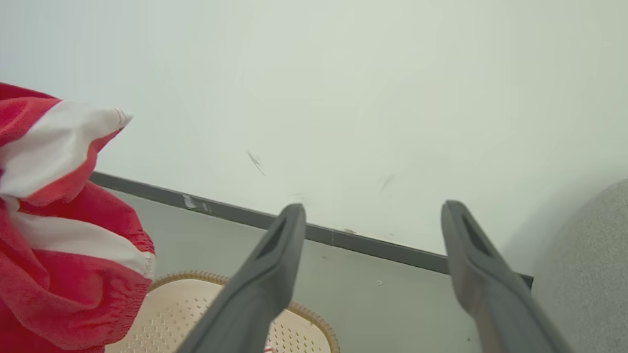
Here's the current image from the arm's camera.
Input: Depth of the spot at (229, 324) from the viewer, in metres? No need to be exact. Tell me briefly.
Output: 0.07 m from the camera.
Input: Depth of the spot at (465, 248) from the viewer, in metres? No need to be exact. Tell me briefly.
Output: 0.08 m from the camera.
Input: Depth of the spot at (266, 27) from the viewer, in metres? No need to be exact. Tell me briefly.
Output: 0.51 m from the camera.
